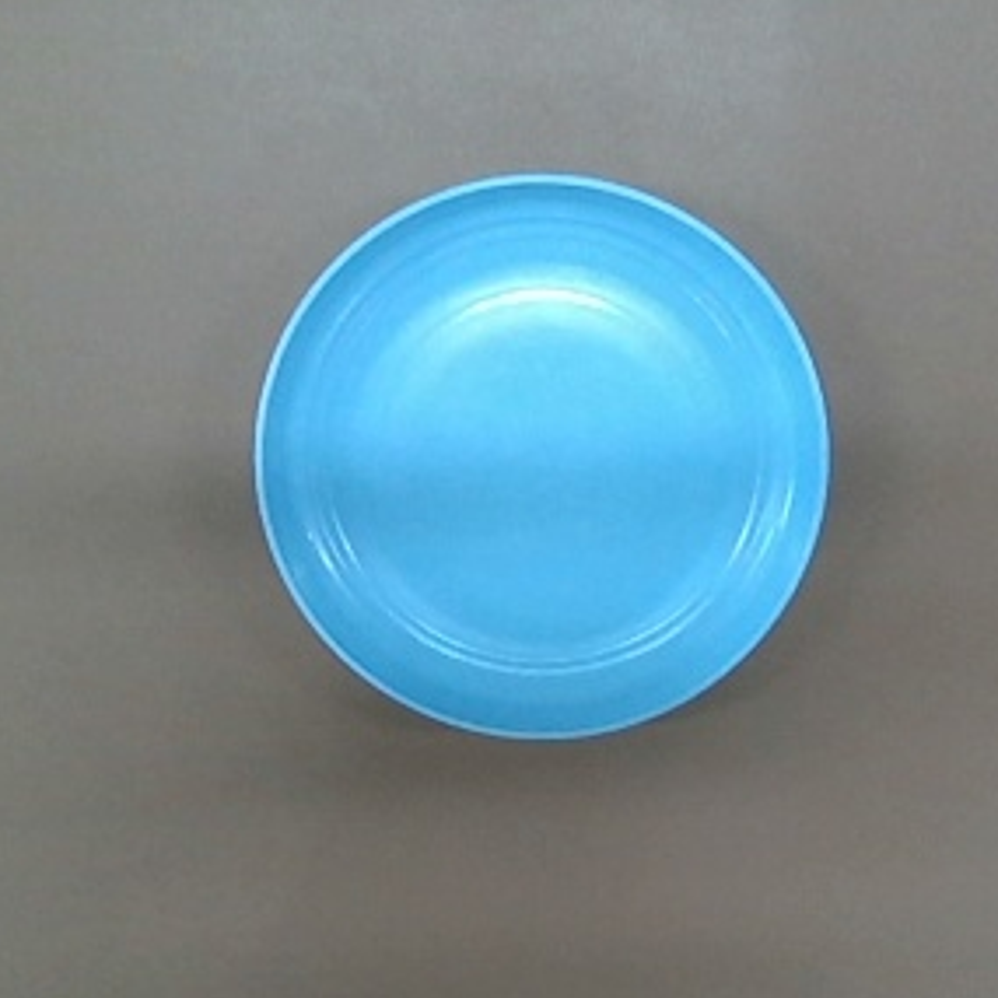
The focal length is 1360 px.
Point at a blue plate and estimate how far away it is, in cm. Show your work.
Location: (548, 442)
Edge pixels: (257, 456), (824, 456)
Size in pixels = 824 - 257 = 567 px
Actual size ≈ 19.5 cm
Distance from the camera = focal length * actual size / size in pixels = 1360 * 19.5 / 567 = 46.8 cm
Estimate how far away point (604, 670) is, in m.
0.494
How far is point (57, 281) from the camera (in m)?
0.465
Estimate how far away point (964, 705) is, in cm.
51.8
